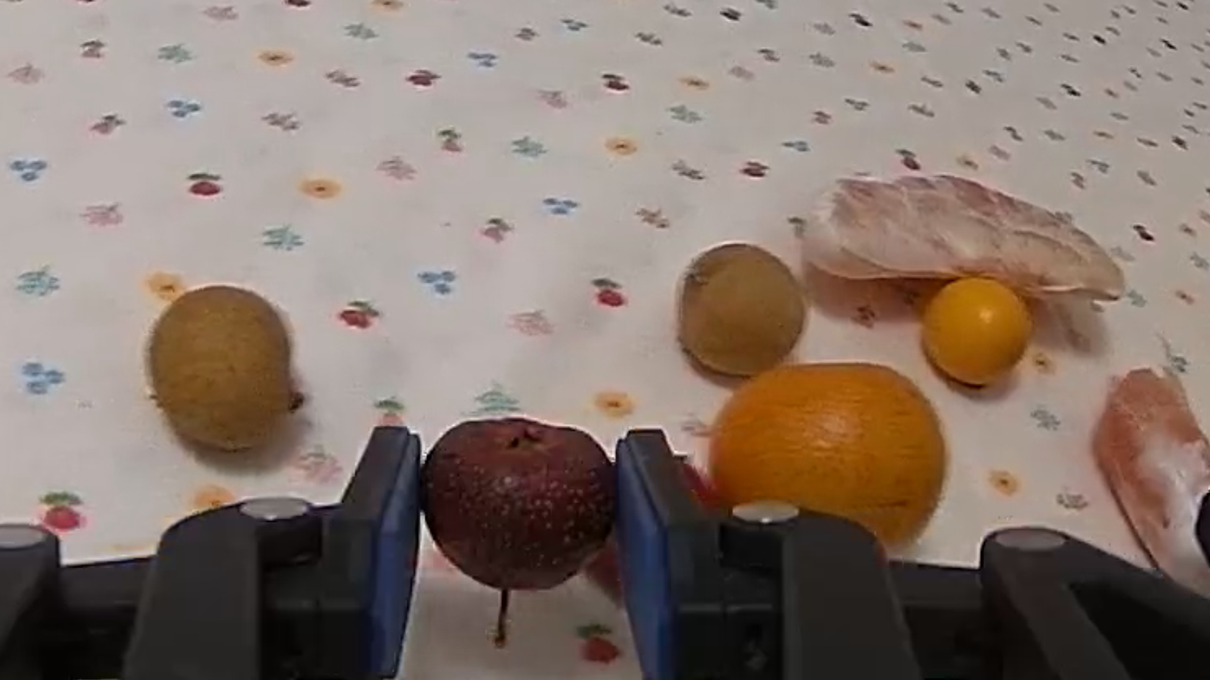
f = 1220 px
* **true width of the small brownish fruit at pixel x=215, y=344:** 0.9 in.
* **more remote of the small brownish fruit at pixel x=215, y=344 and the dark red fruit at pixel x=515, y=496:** The small brownish fruit.
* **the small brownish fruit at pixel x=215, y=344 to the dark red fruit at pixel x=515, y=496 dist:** 2.8 in.
